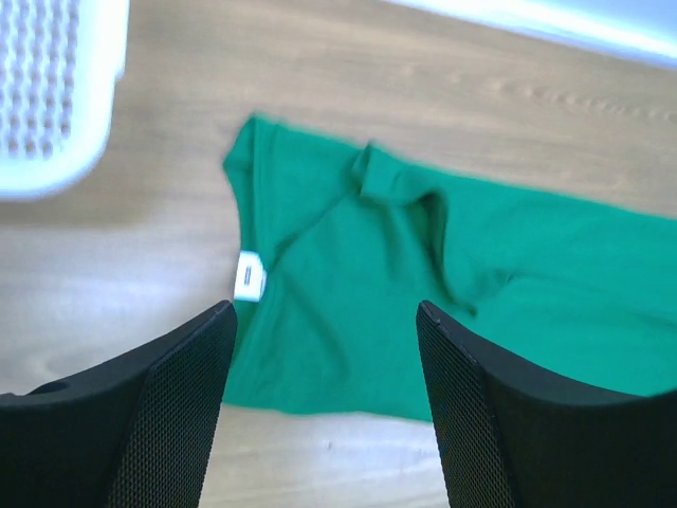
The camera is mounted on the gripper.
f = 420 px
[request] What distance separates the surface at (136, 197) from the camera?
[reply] Around 28.5 centimetres.
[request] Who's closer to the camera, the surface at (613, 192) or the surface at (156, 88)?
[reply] The surface at (156, 88).
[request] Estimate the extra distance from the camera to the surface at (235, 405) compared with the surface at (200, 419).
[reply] Around 17.4 centimetres.
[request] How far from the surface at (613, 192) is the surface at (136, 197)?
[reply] Around 43.4 centimetres.
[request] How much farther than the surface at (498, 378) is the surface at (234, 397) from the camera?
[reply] Around 20.5 centimetres.
